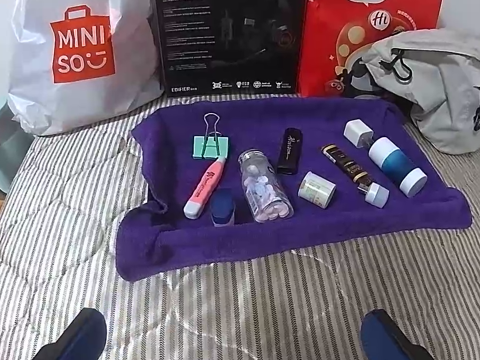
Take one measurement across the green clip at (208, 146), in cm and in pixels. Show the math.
Physical size ≈ 4.2 cm
Edge pixels: (193, 146), (227, 148)
Size in pixels = √((227 - 193)² + (148 - 146)²) = 34 px
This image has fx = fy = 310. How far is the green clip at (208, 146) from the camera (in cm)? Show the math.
Distance from the camera = focal length × physical size / size in pixels = 310 × 4.2 / 34 = 38.3 cm
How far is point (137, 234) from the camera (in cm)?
25.1
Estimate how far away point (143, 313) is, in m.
0.255
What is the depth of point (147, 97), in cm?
43.7
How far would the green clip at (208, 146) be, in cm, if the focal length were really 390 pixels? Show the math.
Distance from the camera = focal length × physical size / size in pixels = 390 × 4.2 / 34 = 48.2 cm
